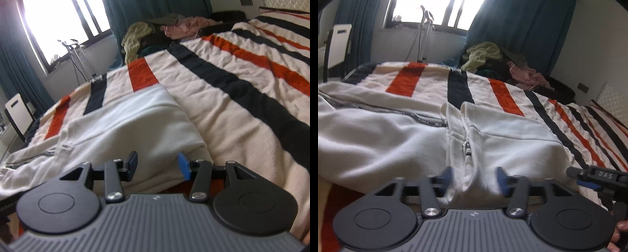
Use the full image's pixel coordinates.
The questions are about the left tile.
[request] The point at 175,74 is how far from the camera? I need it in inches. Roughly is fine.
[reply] 18 in
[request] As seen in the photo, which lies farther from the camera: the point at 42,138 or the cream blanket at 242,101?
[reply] The point at 42,138
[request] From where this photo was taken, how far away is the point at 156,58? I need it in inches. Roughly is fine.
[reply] 24 in
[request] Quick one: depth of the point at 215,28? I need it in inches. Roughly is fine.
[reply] 39 in
